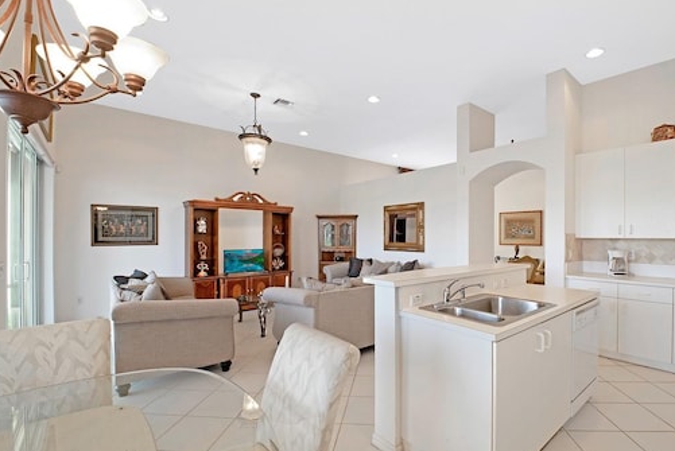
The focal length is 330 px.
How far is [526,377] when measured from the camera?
1647mm

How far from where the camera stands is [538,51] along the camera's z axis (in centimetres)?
319

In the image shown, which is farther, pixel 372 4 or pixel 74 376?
pixel 372 4

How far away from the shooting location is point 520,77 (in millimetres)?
3734

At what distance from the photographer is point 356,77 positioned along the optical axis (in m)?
3.94

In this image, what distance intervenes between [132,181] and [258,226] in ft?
7.09

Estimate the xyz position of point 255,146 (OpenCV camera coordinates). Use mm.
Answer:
(-1019, -1017, 4363)

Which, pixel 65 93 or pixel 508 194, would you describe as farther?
pixel 508 194

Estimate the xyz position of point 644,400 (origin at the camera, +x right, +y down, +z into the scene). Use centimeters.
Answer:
(251, 143, 240)

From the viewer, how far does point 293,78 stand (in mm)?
4057

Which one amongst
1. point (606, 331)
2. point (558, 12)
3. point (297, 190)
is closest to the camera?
point (558, 12)

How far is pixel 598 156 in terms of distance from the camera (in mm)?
3500

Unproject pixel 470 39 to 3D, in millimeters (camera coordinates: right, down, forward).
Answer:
(1296, -1783, 3056)

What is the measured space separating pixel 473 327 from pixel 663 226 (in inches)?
125

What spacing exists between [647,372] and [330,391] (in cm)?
358

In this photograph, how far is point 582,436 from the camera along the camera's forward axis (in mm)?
2003

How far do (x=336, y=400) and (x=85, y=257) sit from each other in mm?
5677

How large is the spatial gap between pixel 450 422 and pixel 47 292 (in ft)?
18.9

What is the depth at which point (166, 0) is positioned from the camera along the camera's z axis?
9.20 ft

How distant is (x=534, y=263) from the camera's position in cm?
654

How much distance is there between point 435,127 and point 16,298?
234 inches

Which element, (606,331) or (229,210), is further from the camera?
(229,210)

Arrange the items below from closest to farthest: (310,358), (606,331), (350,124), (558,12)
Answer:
(310,358), (558,12), (606,331), (350,124)
